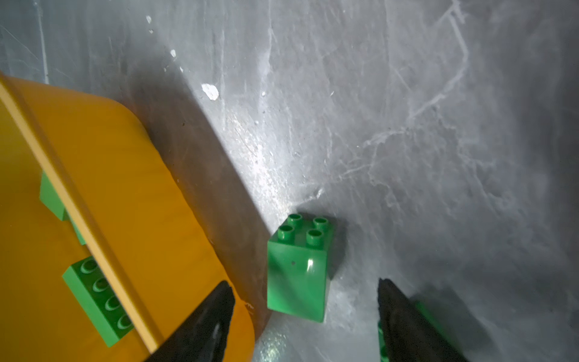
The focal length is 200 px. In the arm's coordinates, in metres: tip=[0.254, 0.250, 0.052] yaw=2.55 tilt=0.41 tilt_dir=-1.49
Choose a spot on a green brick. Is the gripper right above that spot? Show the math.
Green brick: pixel (83, 277)
Going straight down, the gripper lands at: (304, 276)
Offset right in the picture ≈ -0.172 m
Offset up in the picture ≈ -0.030 m
Picture right, in the arm's axes = (cos(yaw), sin(yaw)) = (cos(2.55), sin(2.55)) = (-0.830, 0.558)
Picture up, in the arm's axes = (-sin(yaw), cos(yaw)) = (-0.558, -0.830)
Move = offset right * picture right + offset up * picture up = -0.172 * (-0.830, 0.558) + (-0.030) * (-0.558, -0.830) = (0.159, -0.071) m
Target = tip + move = (0.254, 0.250) + (0.159, -0.071) = (0.413, 0.179) m
Distance to move = sqrt(0.159^2 + (-0.071)^2) = 0.174 m
Lined up (within 0.02 m)? 0.174 >= 0.02, so no
